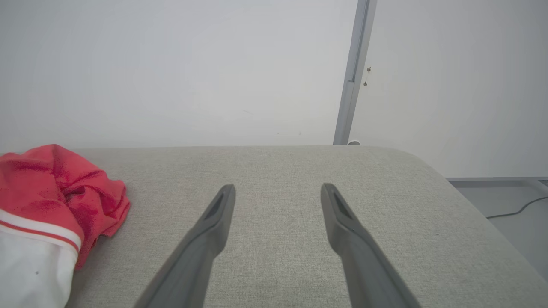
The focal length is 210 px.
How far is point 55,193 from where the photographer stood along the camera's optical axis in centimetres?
19.4

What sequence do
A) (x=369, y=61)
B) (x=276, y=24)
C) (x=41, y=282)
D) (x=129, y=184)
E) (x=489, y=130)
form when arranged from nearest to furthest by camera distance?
1. (x=41, y=282)
2. (x=129, y=184)
3. (x=276, y=24)
4. (x=369, y=61)
5. (x=489, y=130)

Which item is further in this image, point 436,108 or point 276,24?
point 436,108

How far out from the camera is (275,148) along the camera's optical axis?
0.444 m

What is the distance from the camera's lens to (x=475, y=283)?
0.689 feet

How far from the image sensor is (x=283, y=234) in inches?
9.96

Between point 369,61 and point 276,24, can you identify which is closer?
point 276,24

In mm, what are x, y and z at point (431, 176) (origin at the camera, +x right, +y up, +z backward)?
(284, -40, -380)

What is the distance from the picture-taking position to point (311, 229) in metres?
0.260

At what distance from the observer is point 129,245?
0.775ft

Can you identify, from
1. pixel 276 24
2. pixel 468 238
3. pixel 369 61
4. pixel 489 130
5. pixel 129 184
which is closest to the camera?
pixel 468 238

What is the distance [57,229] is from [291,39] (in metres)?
0.518

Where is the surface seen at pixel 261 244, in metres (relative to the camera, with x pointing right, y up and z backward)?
(-0.014, -0.102, -0.241)

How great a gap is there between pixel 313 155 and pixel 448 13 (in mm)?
563

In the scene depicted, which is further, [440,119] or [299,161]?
[440,119]

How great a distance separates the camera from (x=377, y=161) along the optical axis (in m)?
0.411

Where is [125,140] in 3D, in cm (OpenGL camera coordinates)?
(-41.7, 4.0, -59.5)

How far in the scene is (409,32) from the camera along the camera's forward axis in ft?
1.862

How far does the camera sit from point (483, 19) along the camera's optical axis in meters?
0.568

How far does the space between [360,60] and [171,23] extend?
1.597 ft

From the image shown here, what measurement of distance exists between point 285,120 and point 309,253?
1.400 feet

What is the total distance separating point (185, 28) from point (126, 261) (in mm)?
468

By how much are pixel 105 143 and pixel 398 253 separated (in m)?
0.728
